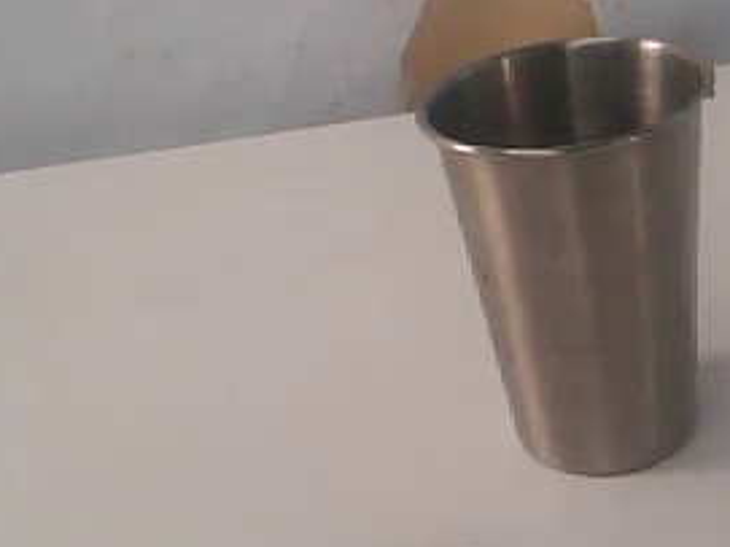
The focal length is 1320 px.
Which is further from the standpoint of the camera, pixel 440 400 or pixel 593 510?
pixel 440 400

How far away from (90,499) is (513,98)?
0.682 feet

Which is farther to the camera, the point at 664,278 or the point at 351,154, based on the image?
the point at 351,154

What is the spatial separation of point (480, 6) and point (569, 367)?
395mm

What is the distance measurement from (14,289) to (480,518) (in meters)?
0.30

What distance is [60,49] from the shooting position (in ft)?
2.60

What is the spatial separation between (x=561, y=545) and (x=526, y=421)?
48 millimetres

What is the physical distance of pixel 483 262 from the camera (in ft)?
1.36

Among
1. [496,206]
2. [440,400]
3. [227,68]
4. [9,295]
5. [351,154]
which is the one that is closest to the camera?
[496,206]

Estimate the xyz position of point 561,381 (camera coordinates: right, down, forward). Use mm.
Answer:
(63, 34, 421)

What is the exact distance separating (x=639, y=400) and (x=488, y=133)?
0.325 ft

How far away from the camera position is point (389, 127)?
0.74m

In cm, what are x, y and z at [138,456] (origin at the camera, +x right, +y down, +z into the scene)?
(-8.4, 6.9, 49.9)

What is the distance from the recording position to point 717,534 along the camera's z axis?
15.98 inches

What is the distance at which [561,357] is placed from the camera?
0.41 metres

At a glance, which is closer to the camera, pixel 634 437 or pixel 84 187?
pixel 634 437

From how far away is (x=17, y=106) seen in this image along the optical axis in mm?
811

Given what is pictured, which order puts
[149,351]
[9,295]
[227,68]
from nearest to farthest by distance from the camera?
[149,351]
[9,295]
[227,68]

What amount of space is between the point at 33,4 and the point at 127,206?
154 millimetres

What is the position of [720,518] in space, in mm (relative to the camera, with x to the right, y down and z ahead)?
(111, 77, 412)

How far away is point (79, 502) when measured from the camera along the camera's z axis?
480mm

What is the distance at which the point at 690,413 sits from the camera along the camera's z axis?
0.45 metres

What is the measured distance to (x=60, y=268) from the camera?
655 millimetres
